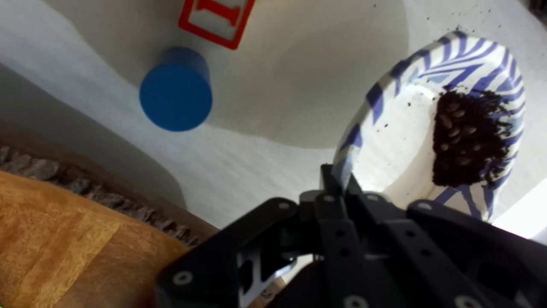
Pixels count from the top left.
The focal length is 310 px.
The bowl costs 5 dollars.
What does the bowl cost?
5 dollars
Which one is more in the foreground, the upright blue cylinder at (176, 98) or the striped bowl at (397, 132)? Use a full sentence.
In this photo, of the upright blue cylinder at (176, 98) and the striped bowl at (397, 132), the one closer to the camera is the upright blue cylinder.
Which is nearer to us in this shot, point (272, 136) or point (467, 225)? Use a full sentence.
Looking at point (272, 136) and point (467, 225), the camera sits closer to point (467, 225).
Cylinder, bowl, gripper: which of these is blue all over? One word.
Cylinder
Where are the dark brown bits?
They are in the blue and white striped bowl.
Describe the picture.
A black gripper is at the rim of a striped bowl holding dark bits, with a blue cylinder, a red-edged block and a wooden object nearby on a pale surface.
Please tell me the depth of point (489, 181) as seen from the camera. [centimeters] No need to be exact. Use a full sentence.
The photo places point (489, 181) at a depth of 20 centimetres.
